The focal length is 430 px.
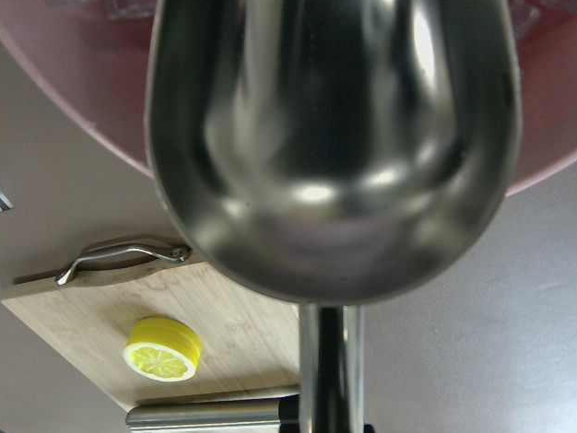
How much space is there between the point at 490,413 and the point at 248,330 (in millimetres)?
258

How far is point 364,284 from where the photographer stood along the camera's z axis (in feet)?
0.367

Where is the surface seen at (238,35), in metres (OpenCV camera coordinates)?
(-0.013, -0.046, 0.107)

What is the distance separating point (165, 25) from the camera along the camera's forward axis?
107 millimetres

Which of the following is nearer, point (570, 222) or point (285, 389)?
point (570, 222)

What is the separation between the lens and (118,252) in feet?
0.998

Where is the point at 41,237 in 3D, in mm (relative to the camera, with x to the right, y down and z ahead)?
(-186, 16, 320)

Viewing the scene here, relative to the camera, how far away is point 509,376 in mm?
367

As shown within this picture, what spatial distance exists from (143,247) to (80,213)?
4.9 centimetres

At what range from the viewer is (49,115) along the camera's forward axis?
0.822ft

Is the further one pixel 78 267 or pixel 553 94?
pixel 78 267

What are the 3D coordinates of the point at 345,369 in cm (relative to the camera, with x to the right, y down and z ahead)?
(1.4, 3.8, 10.5)

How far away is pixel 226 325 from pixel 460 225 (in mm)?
260

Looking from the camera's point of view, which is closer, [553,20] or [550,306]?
[553,20]

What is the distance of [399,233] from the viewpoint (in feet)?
0.362

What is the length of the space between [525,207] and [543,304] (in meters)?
0.095

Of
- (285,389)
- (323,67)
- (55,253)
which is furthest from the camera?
(285,389)

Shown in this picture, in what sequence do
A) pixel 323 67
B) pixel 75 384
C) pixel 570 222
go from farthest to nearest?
pixel 75 384
pixel 570 222
pixel 323 67

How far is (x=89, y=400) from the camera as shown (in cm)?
49.0

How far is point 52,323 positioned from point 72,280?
0.200ft

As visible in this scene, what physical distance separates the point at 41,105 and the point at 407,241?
23.2 centimetres

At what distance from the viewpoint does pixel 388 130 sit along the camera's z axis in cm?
11.1

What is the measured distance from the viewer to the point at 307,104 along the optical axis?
111 millimetres
